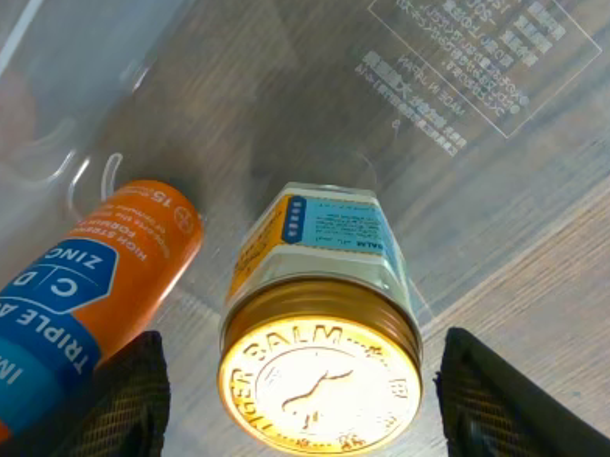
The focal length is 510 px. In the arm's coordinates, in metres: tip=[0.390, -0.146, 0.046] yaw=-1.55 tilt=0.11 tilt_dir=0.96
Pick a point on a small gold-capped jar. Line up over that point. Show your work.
Small gold-capped jar: pixel (318, 380)
Spot straight below the gripper: (302, 356)
Error right in the image ≈ 0.004 m
Error up in the image ≈ 0.000 m
Image right, in the arm's axes = (cos(yaw), sin(yaw)) = (cos(-1.55), sin(-1.55)) = (0.021, -1.000)
Image up, in the arm's axes = (-sin(yaw), cos(yaw)) = (1.000, 0.021)
Move = error right × image right + error up × image up = 0.004 × (0.021, -1.000) + 0.000 × (1.000, 0.021) = (0.000, -0.004) m
New position = tip + move = (0.390, -0.146) + (0.000, -0.004) = (0.390, -0.150) m
Distance to move = √(0.000² + (-0.004)²) = 0.004 m
Lined up to begin with (within 0.02 m)? 0.004 < 0.02, so yes
